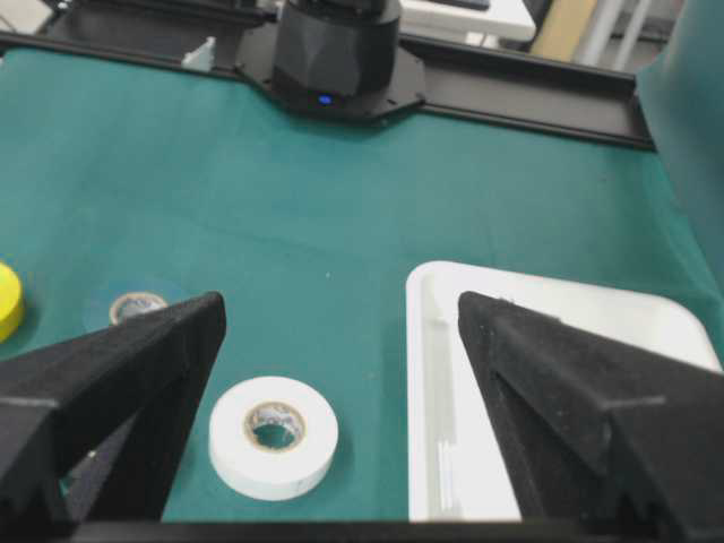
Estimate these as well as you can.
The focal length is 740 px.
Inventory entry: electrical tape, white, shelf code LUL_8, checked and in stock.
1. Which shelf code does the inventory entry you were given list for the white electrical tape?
The shelf code listed is LUL_8.
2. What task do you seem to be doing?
Sorting rolls of tape into a bin
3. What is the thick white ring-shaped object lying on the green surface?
A roll of tape
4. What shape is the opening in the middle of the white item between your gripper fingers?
Round
5. what is distance of the white roll at column 274, row 434 to the camera
17.4 inches
6. Can you tell how far point column 419, row 141 is from the camera?
28.8 inches
